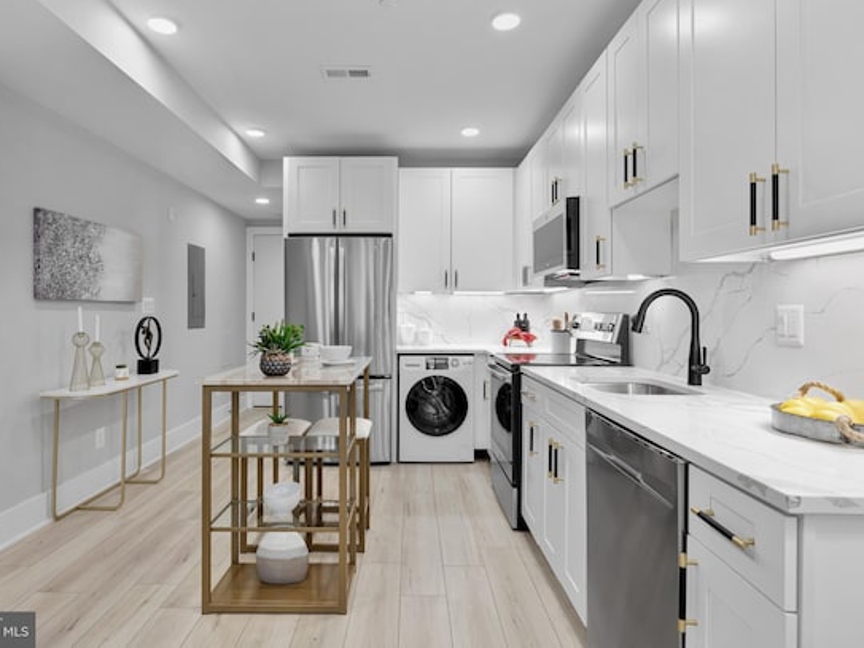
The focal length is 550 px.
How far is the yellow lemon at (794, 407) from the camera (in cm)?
129.3
